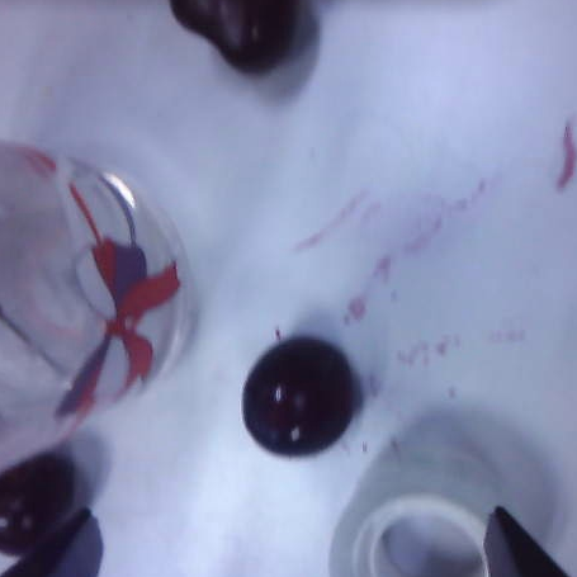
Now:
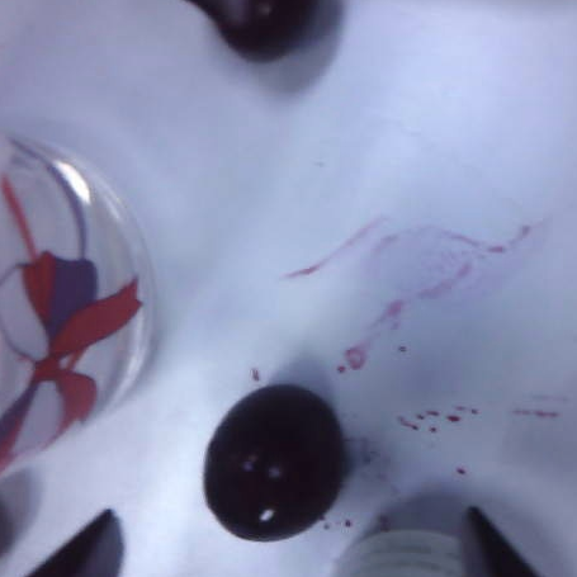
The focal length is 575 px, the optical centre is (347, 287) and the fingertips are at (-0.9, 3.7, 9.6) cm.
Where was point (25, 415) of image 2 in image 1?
[103, 363]
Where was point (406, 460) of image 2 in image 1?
[406, 389]
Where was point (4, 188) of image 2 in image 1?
[73, 193]
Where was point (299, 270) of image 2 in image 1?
[304, 242]
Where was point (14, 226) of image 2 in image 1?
[83, 219]
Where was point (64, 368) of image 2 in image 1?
[128, 328]
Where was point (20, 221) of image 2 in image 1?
[87, 215]
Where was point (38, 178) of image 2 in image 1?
[95, 185]
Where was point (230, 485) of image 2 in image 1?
[263, 412]
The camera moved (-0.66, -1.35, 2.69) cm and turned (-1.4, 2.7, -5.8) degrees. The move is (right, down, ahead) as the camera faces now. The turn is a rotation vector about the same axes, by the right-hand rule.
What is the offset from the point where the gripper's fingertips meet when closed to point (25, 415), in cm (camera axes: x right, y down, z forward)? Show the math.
Match in image 1: (103, 363)
Lens distortion: small
Corrected for the turn = (103, 363) rotated by (1.4, -2.7, 5.8) degrees = (65, 323)
Shift in y = 323 − 415 = -92 px
Pixels from centre = 323 − 287 = 36 px
Depth = (focal length × move down − pixels from centre × move ahead) ÷ shift = (575 × (-1.35) − 36 × 2.69) ÷ (-92) = (-776.25 − 96.84) ÷ (-92) = -873.09 ÷ (-92) = 9.5 cm
Right of the camera = (x − centre x) × depth ÷ focal length = (25 − 347) × 9.5 ÷ 575 = -5.3 cm
Down from the camera = (y − centre y) × depth ÷ focal length = (415 − 287) × 9.5 ÷ 575 = 2.1 cm
Offset = (right, down, depth) − fingertips = (-5.3, 2.1, 9.5) − (-0.9, 3.7, 9.6) = (-4.4, -1.6, -0.1) cm
Between the fingers? maybe
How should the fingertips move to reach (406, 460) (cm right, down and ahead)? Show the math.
Match in image 1: (406, 389)
Lens distortion: small
Corrected for the turn = (406, 389) rotated by (1.4, -2.7, 5.8) degrees = (369, 378)
Shift in y = 378 − 460 = -82 px
Pixels from centre = 378 − 287 = 91 px
Depth = (focal length × move down − pixels from centre × move ahead) ÷ shift = (575 × (-1.35) − 91 × 2.69) ÷ (-82) = (-776.25 − 244.79) ÷ (-82) = -1021.04 ÷ (-82) = 12.5 cm
Right of the camera = (x − centre x) × depth ÷ focal length = (406 − 347) × 12.5 ÷ 575 = 1.3 cm
Down from the camera = (y − centre y) × depth ÷ focal length = (460 − 287) × 12.5 ÷ 575 = 3.8 cm
Offset = (right, down, depth) − fingertips = (1.3, 3.8, 12.5) − (-0.9, 3.7, 9.6) = (2.2, 0.1, 2.9) cm
Between the fingers? no
